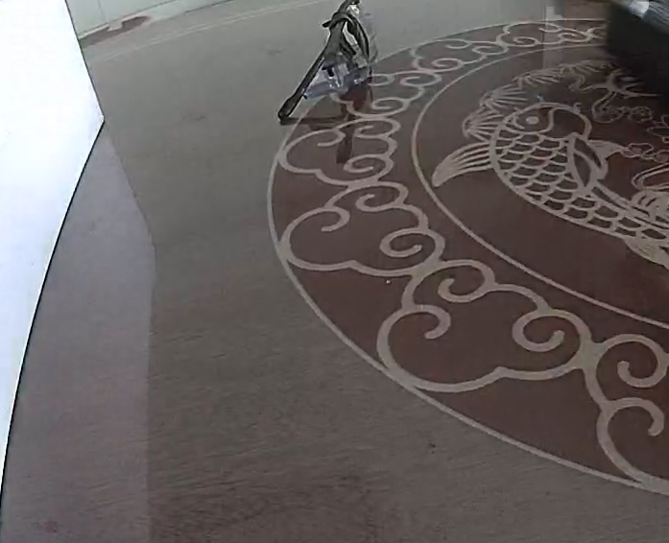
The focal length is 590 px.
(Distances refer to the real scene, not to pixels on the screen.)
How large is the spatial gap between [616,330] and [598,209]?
0.056 metres

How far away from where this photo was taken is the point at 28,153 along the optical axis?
22.8 cm

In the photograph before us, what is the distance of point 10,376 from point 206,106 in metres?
0.180

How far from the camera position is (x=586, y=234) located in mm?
177

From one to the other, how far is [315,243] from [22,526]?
0.124 m

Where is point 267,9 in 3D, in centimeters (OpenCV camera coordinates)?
(-6.4, -21.5, 45.1)

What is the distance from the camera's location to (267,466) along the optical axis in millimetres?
135

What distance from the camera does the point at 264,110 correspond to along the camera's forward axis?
11.27 inches

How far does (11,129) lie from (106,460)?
14.9cm

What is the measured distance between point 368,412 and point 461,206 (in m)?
0.086

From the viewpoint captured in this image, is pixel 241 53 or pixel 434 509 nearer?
pixel 434 509

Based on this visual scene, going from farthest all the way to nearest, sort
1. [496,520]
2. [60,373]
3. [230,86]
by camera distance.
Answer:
[230,86] > [60,373] > [496,520]

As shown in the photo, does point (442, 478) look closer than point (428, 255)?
Yes

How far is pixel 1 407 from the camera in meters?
0.162

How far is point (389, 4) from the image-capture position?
40.6 centimetres

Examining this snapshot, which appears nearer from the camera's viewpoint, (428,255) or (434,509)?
(434,509)

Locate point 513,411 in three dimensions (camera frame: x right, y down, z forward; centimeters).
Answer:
(4.2, 3.3, 13.3)

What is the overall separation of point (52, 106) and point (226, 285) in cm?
15.2

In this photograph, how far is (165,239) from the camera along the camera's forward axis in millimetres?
216

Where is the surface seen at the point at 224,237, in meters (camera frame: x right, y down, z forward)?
(-0.039, -0.013, 0.209)

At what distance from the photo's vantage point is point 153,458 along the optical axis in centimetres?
14.4

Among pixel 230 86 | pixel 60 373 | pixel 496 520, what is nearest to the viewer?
pixel 496 520

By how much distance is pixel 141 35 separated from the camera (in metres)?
0.480
